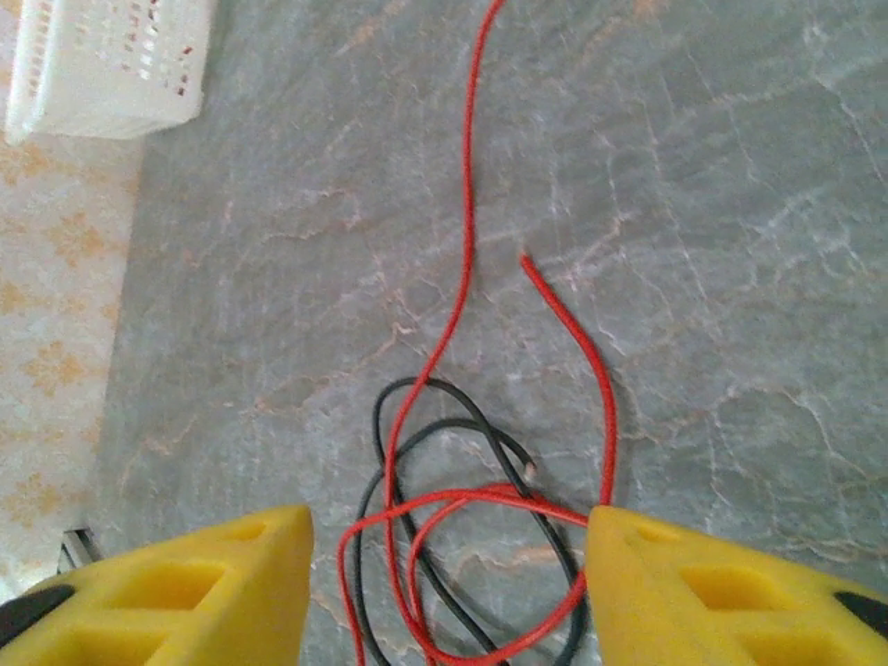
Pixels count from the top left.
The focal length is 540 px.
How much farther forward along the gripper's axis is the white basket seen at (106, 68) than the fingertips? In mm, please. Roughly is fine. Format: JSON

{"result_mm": 337}

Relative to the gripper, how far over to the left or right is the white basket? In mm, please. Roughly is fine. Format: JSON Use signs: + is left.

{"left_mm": 234}

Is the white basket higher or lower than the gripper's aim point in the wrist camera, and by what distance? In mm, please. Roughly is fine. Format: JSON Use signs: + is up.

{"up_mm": 72}

